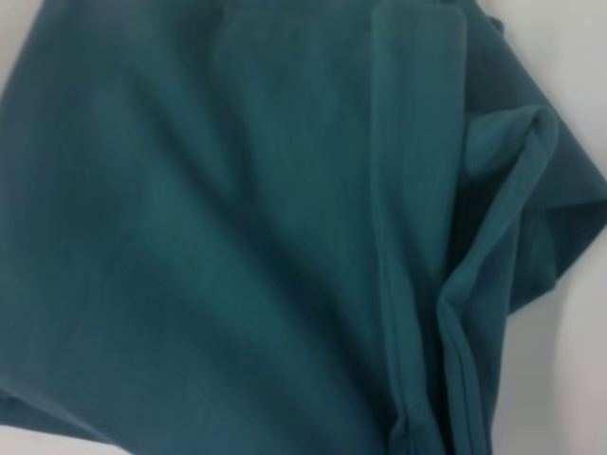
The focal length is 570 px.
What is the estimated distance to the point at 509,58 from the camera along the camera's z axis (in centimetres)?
28.3

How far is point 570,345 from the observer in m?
0.246

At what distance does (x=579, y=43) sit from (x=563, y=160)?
6.4 centimetres

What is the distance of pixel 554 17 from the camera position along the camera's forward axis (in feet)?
0.946

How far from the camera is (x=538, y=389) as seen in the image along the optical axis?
0.243m

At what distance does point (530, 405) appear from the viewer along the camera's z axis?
241mm

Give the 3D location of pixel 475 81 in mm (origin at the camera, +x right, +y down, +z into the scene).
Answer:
(81, -72, 283)

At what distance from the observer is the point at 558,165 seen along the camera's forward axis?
263 millimetres

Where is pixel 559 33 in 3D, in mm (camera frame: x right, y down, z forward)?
(123, -96, 285)

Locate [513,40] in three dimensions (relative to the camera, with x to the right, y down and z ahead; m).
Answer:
(0.102, -0.094, 0.289)

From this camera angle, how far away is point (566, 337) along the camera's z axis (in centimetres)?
24.7

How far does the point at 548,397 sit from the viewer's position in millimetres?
241

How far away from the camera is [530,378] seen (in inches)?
9.63
